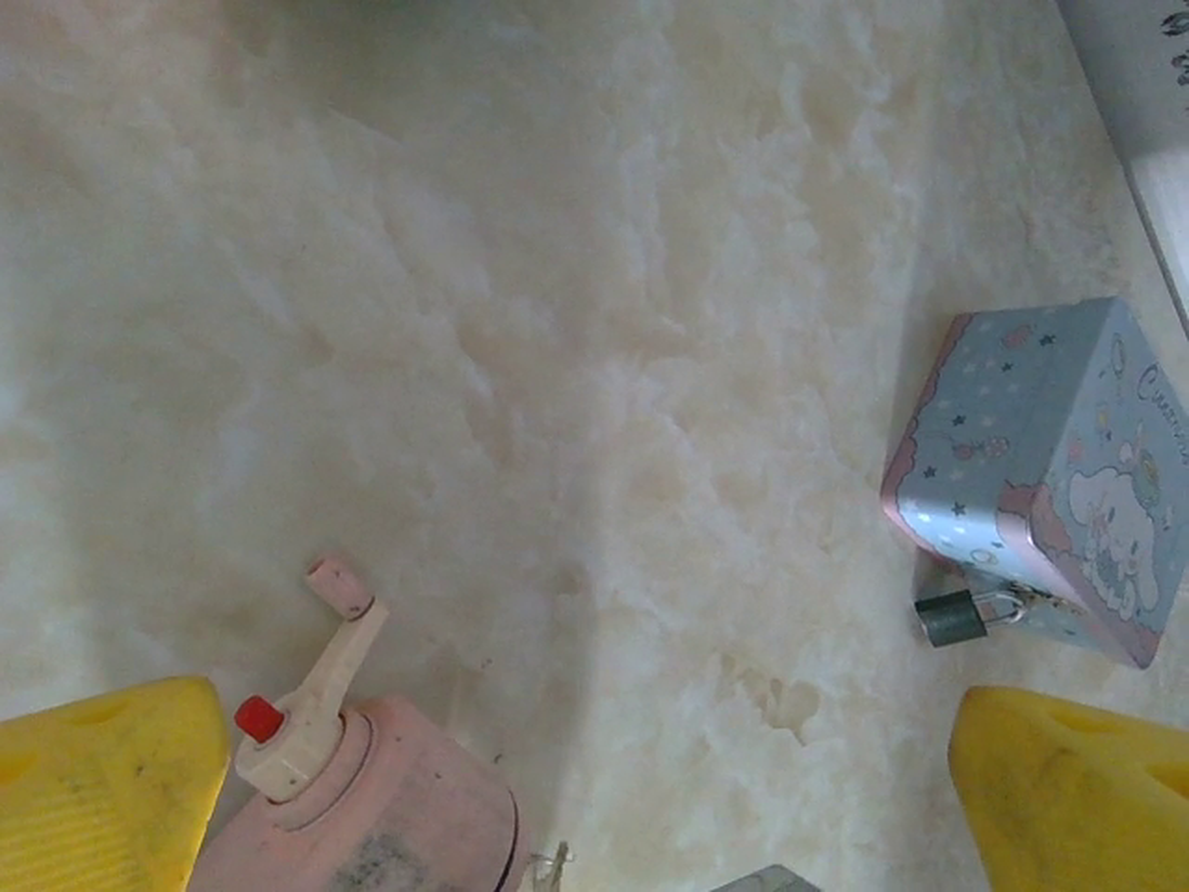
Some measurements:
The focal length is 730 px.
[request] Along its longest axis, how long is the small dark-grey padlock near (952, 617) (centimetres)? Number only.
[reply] 5.1
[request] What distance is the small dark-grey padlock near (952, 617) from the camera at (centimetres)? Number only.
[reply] 38.0
